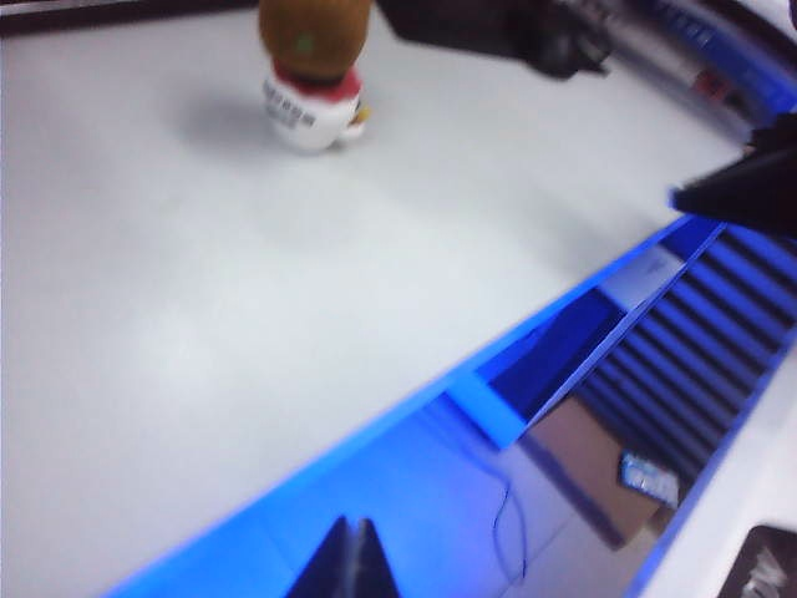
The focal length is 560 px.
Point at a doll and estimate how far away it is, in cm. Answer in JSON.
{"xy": [314, 37], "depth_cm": 27.4}
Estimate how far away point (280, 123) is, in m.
0.321
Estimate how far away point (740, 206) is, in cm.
29.4
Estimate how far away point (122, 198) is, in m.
0.269
